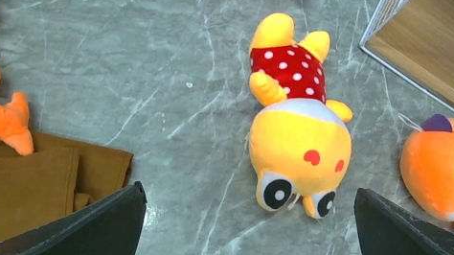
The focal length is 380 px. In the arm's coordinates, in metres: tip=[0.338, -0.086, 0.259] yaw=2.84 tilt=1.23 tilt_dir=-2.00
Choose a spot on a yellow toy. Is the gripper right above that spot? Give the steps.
Yellow toy: at (300, 136)
Spot straight below the gripper: (181, 244)
Error right in the picture ≈ 0.088 m
Error up in the picture ≈ 0.090 m
Picture right, in the arm's axes = (cos(yaw), sin(yaw)) = (cos(2.84), sin(2.84)) = (-0.955, 0.297)
Picture up, in the arm's axes = (-sin(yaw), cos(yaw)) = (-0.297, -0.955)
Move = error right * picture right + error up * picture up = 0.088 * (-0.955, 0.297) + 0.090 * (-0.297, -0.955) = (-0.111, -0.060) m
New position = tip + move = (0.338, -0.086) + (-0.111, -0.060) = (0.227, -0.146) m
Length of the move = sqrt((-0.111)^2 + (-0.060)^2) = 0.126 m
Lined up (within 0.02 m)? 0.126 >= 0.02, so no
